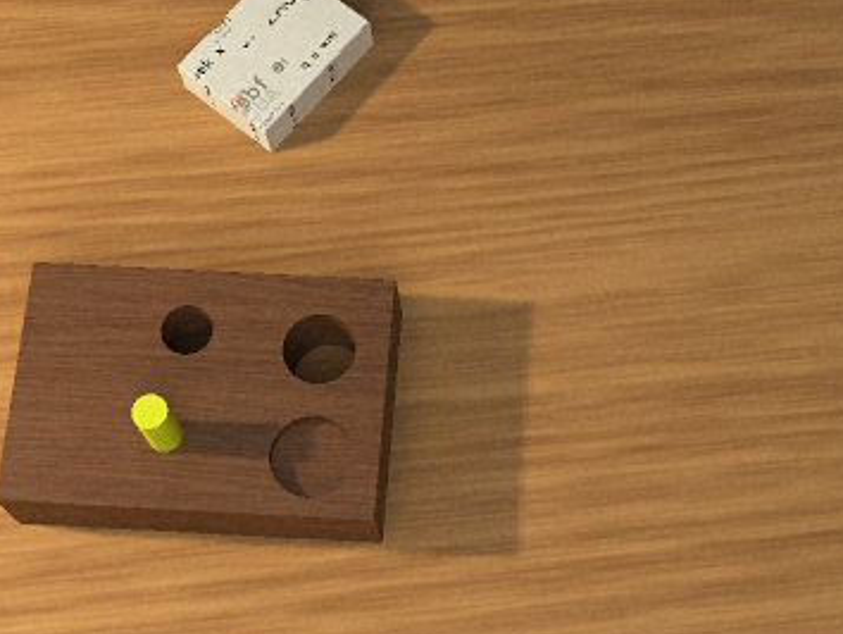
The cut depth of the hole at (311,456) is 9 millimeters.
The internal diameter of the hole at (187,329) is 29 millimeters.
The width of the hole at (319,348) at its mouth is 41 millimeters.
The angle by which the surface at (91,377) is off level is 0°.
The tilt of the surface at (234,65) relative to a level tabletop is 0°.
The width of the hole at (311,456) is 46 millimeters.
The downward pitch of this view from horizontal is 70°.
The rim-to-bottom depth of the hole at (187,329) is 45 millimeters.
